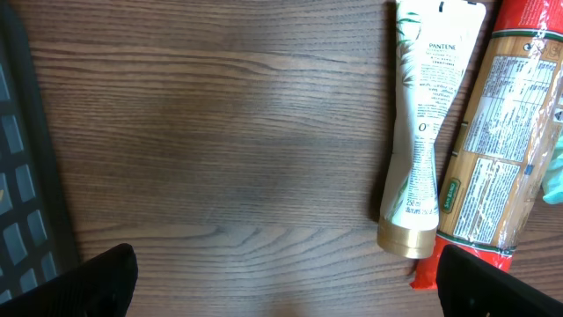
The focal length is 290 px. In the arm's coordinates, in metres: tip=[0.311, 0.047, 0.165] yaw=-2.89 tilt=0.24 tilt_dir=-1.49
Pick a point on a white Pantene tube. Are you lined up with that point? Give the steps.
White Pantene tube: at (438, 25)
Going straight down, the gripper lands at: (273, 155)
Offset right in the image ≈ 0.126 m
Offset up in the image ≈ 0.110 m
Image right, in the arm's axes = (cos(yaw), sin(yaw)) = (cos(-2.89), sin(-2.89)) = (-0.969, -0.249)
Image up, in the arm's axes = (-sin(yaw), cos(yaw)) = (0.249, -0.969)
Move = offset right × image right + offset up × image up = 0.126 × (-0.969, -0.249) + 0.110 × (0.249, -0.969) = (-0.095, -0.138) m
New position = tip + move = (0.311, 0.047) + (-0.095, -0.138) = (0.216, -0.091) m
Length of the move = √((-0.095)² + (-0.138)²) = 0.168 m
Lined up (within 0.02 m)? 0.168 ≥ 0.02, so no
